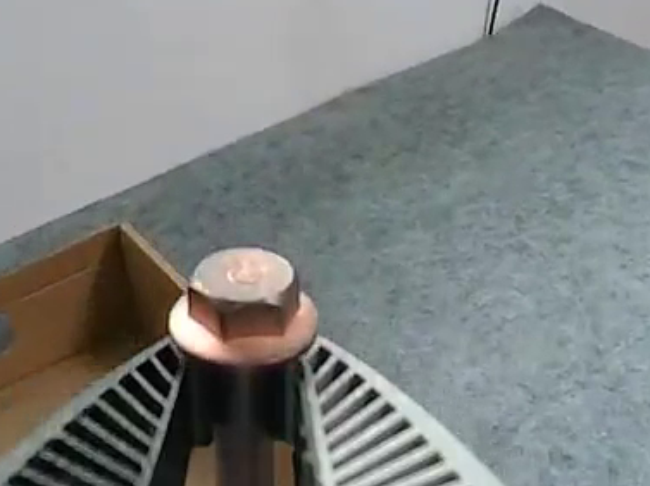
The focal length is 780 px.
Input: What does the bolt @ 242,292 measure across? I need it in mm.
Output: Best guess: 17 mm.
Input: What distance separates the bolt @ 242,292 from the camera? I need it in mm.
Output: It's 111 mm away.
